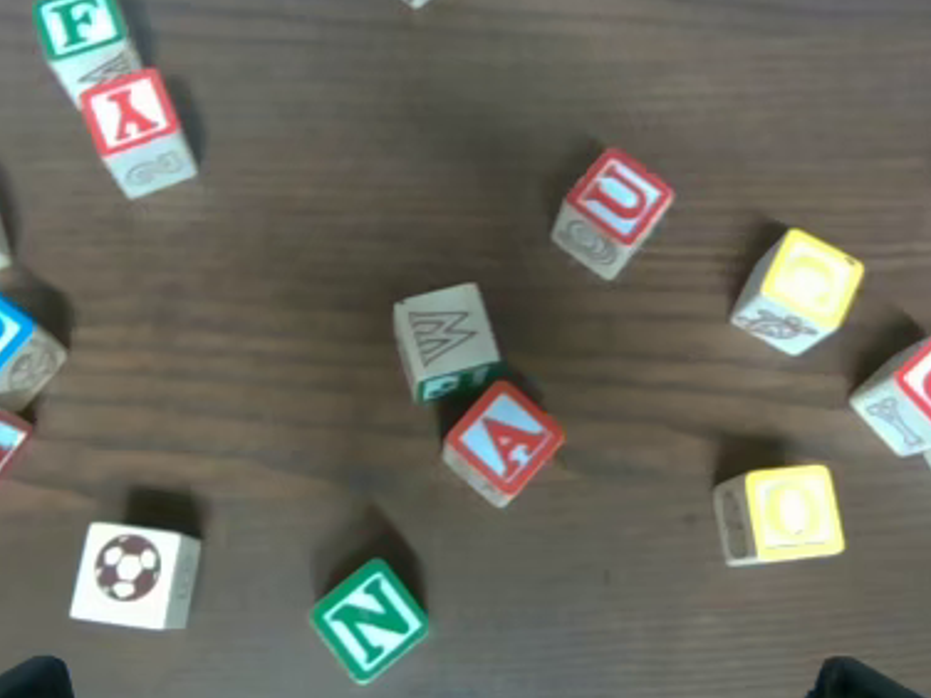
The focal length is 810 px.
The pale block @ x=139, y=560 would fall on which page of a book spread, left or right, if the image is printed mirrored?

right

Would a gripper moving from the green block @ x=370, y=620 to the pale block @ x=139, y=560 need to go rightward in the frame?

no

